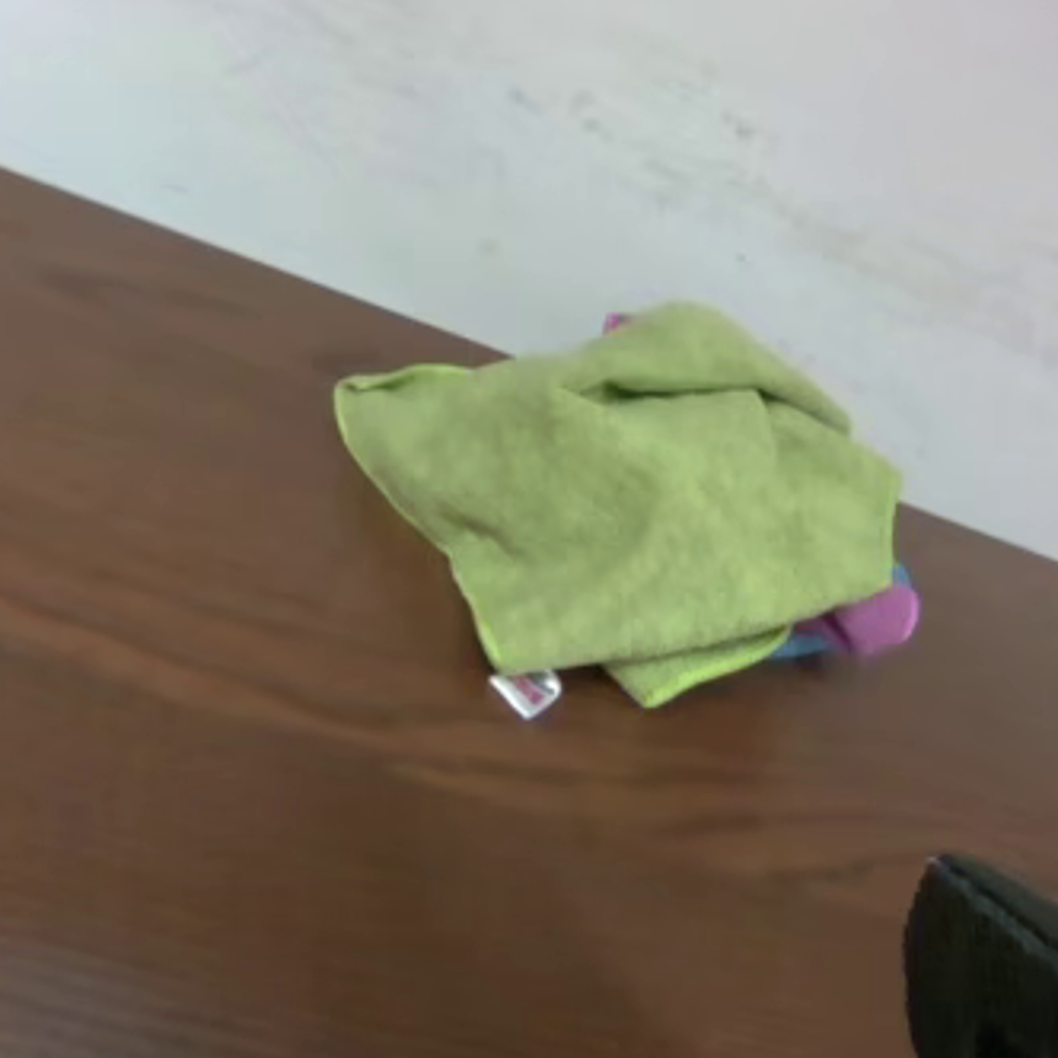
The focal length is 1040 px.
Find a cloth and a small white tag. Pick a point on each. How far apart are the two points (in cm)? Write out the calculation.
Cloth: at (623, 508), depth ~ 38.7 cm
Small white tag: at (517, 689), depth ~ 39.1 cm
Gap in the image plane ~ 7.9 cm
Depth gap = 39.1 - 38.7 = 0.4 cm
Straight-line distance = sqrt(gap in the image plane**2 + depth gap**2) = sqrt(7.9**2 + 0.4**2) = 7.9 cm
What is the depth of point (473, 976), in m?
0.288
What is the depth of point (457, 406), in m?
0.424
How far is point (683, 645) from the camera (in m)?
0.390
